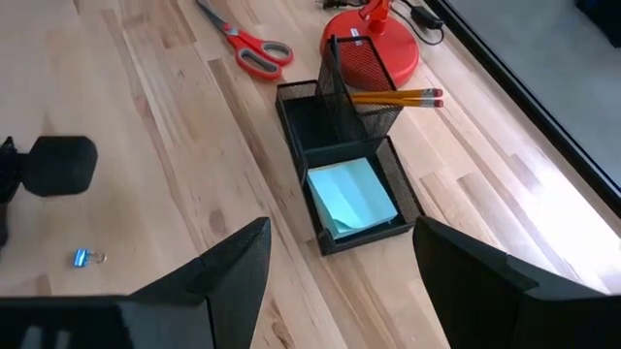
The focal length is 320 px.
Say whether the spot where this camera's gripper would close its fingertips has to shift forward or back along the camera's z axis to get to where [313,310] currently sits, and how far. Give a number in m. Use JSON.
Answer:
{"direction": "forward", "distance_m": 0.201}

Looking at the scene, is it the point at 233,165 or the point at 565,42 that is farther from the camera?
the point at 565,42

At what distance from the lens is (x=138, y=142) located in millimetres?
359

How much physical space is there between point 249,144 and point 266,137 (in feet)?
0.075

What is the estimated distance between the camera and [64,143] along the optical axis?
24.1 centimetres

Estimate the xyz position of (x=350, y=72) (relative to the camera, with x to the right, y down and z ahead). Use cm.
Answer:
(4.5, -13.1, 40.3)

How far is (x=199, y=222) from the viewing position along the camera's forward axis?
13.00 inches

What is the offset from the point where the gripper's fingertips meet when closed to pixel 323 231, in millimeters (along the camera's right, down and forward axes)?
(-3, 39, 212)

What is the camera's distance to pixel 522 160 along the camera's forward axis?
440 mm

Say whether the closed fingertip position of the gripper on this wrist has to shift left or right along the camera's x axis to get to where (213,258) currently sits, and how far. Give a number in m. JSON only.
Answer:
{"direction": "left", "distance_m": 0.035}

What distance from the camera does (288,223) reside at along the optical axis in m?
0.345

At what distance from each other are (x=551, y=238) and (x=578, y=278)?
0.051 m

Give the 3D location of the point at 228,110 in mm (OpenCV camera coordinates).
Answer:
(-111, -82, 399)

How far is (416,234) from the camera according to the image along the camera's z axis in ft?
0.336

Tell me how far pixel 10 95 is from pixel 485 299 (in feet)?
1.644

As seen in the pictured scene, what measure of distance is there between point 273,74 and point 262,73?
0.014 metres

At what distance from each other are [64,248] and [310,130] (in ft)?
0.925

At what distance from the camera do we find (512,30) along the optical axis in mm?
2037

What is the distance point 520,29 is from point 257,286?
2593 mm

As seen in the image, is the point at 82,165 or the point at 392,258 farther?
the point at 392,258

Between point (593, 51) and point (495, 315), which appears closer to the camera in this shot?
point (495, 315)

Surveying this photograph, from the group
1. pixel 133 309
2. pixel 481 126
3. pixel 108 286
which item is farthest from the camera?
pixel 481 126

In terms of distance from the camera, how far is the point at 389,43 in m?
0.467

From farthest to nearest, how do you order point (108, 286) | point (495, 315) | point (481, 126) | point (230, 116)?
point (481, 126) → point (230, 116) → point (108, 286) → point (495, 315)

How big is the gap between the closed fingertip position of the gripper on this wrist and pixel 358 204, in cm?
23.3

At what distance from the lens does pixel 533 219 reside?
1.310 feet

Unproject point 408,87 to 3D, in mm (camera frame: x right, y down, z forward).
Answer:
(139, -130, 469)
